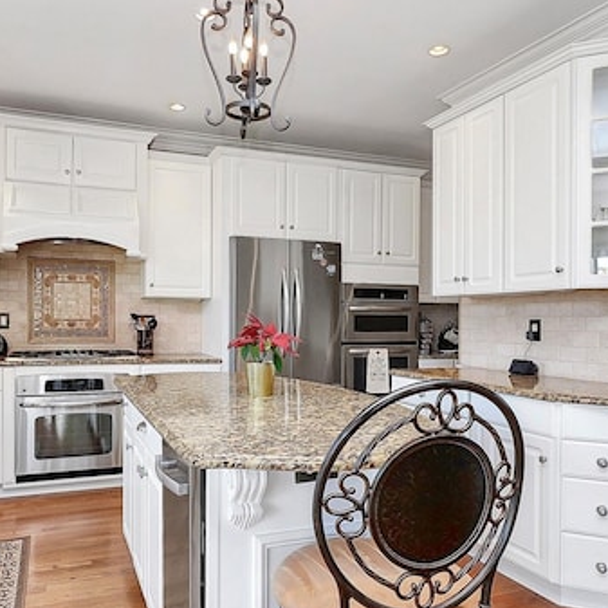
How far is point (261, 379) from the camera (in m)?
1.996
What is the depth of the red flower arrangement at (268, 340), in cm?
199.4
